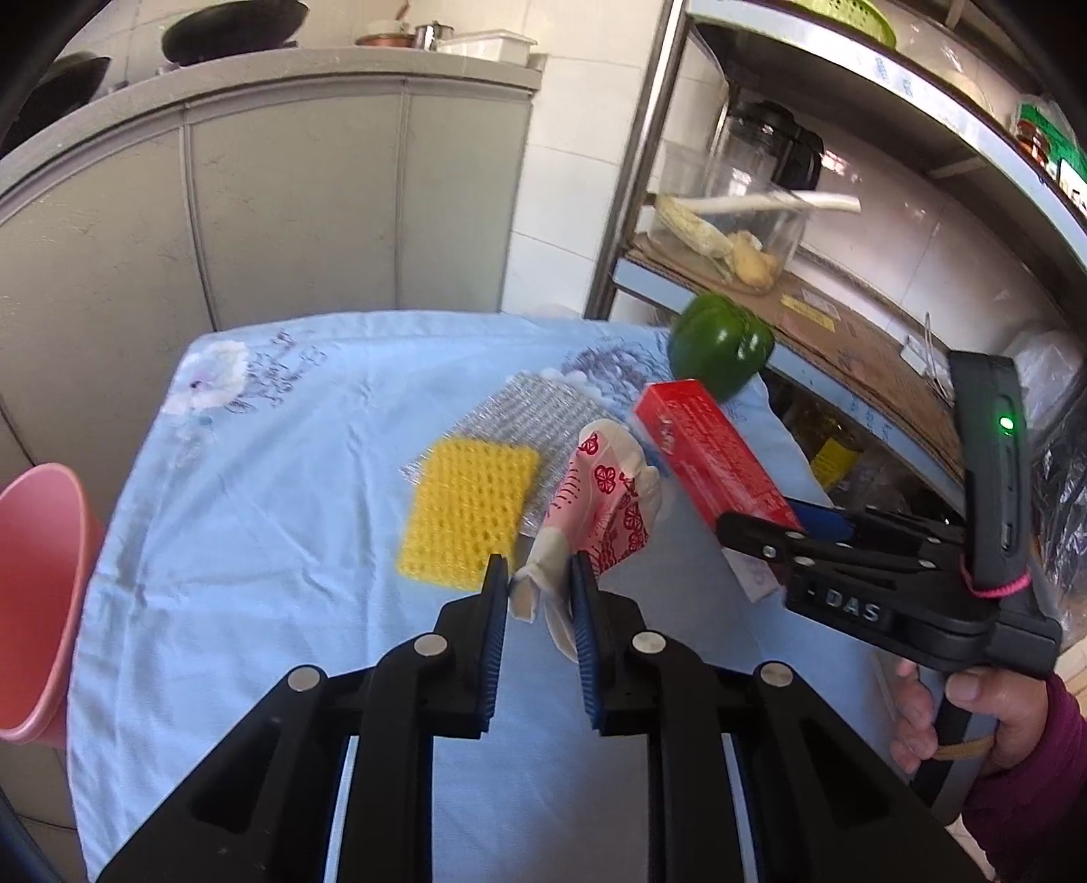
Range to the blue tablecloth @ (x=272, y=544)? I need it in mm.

185 millimetres

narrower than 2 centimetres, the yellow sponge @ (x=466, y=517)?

no

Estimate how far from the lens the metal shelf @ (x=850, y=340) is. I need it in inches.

17.8 inches

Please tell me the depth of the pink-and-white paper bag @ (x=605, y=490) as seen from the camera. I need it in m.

0.153 metres

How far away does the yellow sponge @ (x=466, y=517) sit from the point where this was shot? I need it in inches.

7.8 inches

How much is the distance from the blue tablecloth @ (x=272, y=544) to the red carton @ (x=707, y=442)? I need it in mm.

242 millimetres

